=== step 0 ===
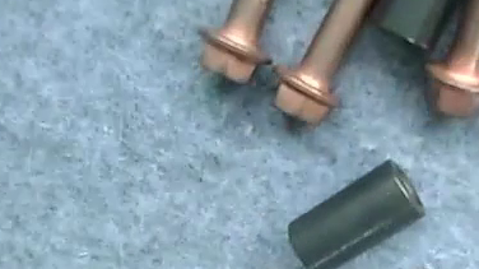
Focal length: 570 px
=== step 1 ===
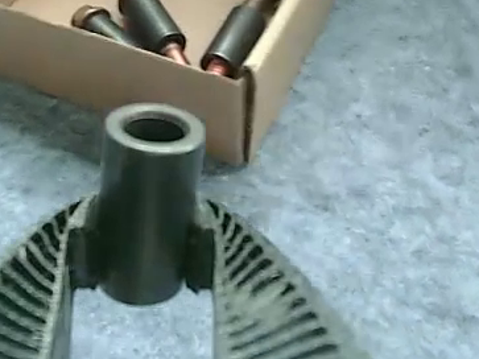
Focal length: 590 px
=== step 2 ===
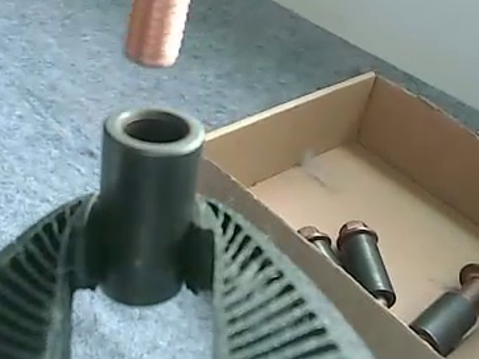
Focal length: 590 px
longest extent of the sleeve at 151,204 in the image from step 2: 3.7 centimetres.
